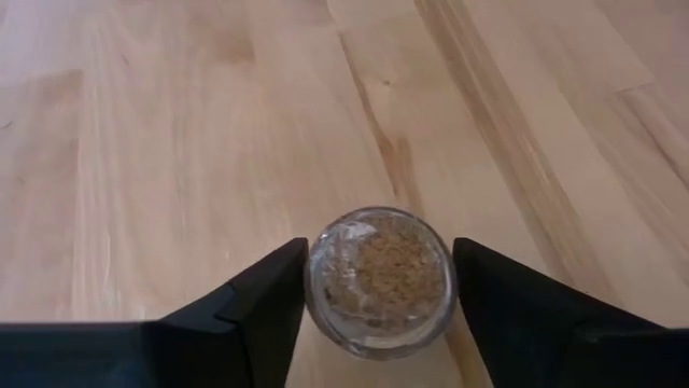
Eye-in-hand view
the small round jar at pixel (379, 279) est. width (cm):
3.8
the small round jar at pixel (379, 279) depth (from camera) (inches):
3.4
